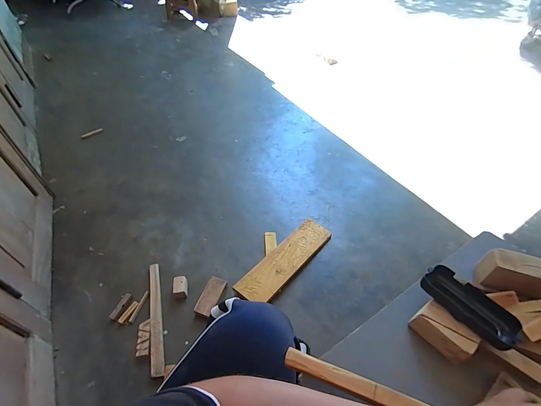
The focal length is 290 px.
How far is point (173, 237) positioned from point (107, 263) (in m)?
0.236

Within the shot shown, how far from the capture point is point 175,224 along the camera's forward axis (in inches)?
45.02

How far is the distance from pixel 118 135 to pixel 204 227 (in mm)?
805

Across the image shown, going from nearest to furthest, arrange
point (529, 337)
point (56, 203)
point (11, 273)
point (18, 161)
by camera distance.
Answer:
point (529, 337) < point (11, 273) < point (18, 161) < point (56, 203)

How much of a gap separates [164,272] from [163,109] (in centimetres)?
109.0

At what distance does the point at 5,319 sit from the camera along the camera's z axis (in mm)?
702

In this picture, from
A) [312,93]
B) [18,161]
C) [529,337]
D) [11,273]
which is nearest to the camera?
[529,337]

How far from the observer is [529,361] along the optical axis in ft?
1.130

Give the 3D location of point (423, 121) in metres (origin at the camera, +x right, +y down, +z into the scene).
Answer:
(1.059, -0.566, 2.013)

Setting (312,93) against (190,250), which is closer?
(190,250)

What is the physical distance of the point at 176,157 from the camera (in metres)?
1.442

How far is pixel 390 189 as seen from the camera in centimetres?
132.4

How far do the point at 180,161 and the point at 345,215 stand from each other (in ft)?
2.700

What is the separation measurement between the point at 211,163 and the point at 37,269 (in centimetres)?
79.0

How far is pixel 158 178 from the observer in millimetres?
1319

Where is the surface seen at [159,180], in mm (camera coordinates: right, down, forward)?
(-502, -103, 1310)

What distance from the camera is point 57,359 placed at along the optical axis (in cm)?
81.4

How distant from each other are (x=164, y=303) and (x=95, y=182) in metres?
0.712

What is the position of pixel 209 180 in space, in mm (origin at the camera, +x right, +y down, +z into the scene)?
(-286, -104, 1356)

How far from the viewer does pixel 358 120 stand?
2.149 meters

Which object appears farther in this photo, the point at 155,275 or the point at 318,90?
the point at 318,90

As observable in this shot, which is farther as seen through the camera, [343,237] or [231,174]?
[231,174]

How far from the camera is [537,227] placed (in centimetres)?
115.4
